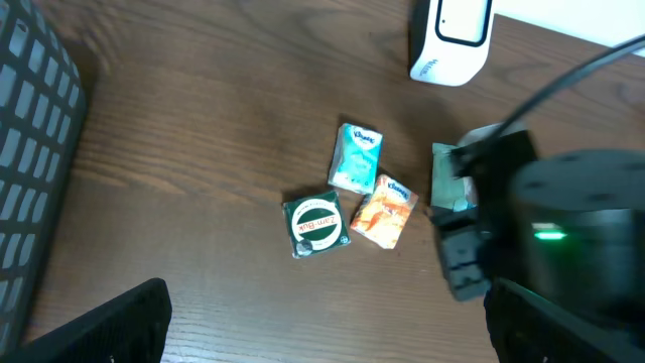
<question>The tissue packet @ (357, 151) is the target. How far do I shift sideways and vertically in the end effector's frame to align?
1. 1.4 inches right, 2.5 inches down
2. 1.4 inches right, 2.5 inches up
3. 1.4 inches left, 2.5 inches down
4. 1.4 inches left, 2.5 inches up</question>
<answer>1</answer>
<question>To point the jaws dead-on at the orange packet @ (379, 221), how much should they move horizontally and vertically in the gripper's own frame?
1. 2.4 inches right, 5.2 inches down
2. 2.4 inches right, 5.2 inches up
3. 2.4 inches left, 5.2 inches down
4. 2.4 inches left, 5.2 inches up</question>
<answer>1</answer>
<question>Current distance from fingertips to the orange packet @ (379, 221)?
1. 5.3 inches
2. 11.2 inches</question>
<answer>2</answer>
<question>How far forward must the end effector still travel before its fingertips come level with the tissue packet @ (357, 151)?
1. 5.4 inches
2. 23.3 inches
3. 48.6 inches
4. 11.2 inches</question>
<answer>4</answer>
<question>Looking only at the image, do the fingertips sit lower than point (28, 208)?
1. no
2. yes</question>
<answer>2</answer>
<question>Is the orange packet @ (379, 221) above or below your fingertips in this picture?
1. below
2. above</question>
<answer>2</answer>
